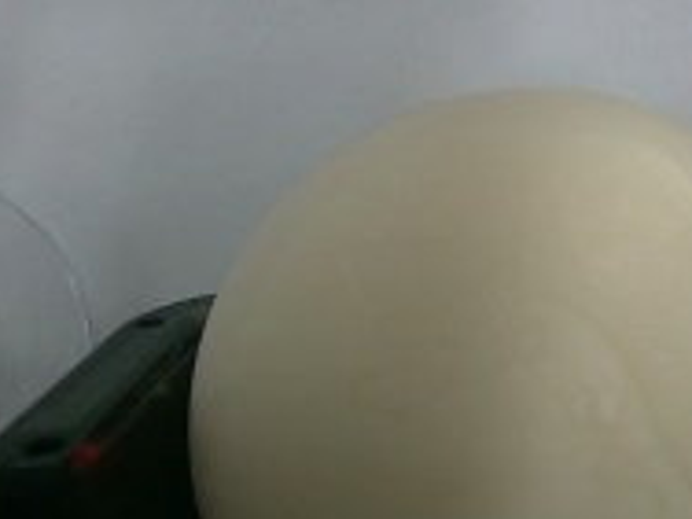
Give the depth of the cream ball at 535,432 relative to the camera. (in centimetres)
~6.7 cm.

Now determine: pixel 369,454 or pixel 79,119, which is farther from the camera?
Pixel 79,119.

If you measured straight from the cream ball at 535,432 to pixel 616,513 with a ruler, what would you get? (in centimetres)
~1.0 cm.

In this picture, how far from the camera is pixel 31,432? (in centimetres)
~6.9 cm.

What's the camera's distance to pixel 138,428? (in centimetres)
~7.1 cm.

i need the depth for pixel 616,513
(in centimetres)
~6.5 cm.

